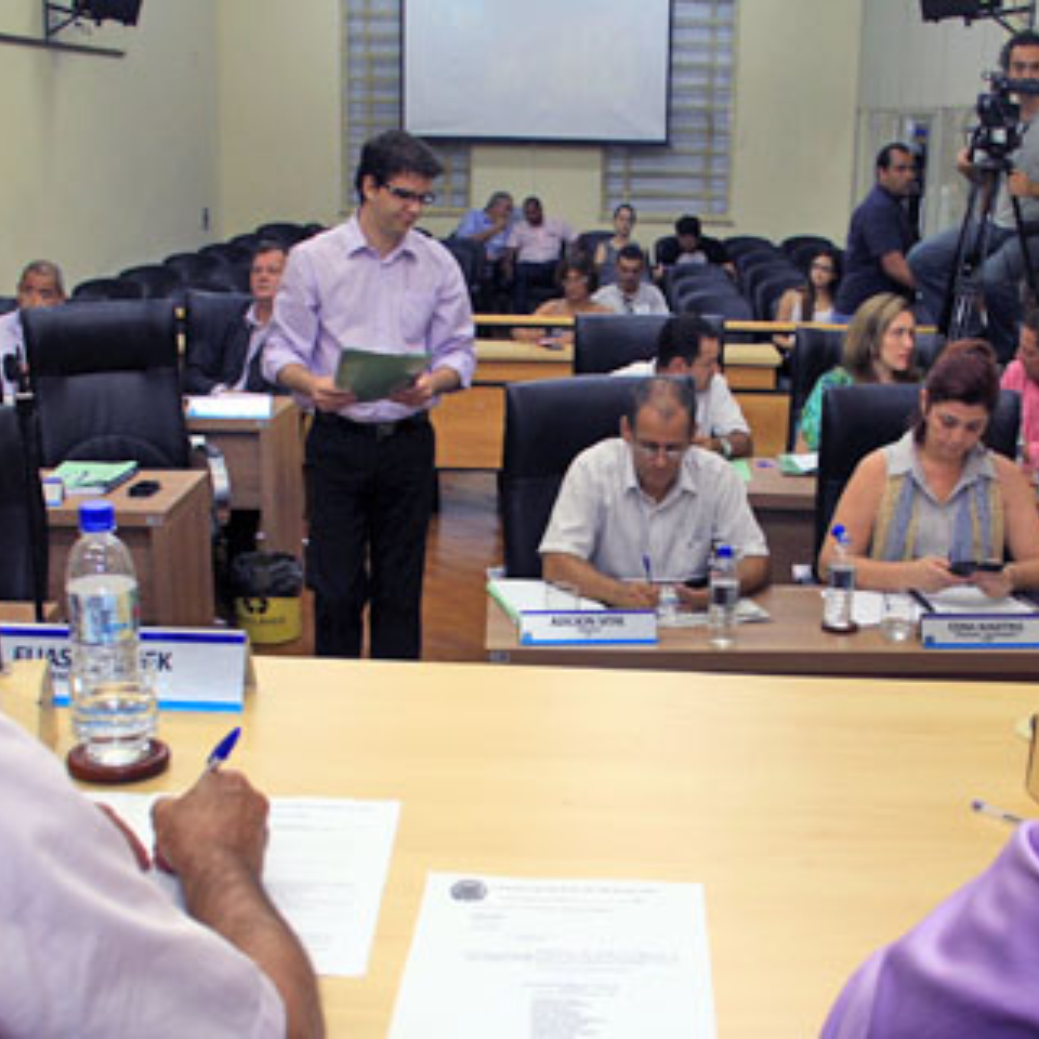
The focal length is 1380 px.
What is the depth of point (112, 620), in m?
1.849
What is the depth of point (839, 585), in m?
2.695
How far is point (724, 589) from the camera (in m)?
2.676
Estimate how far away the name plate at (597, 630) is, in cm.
256.4
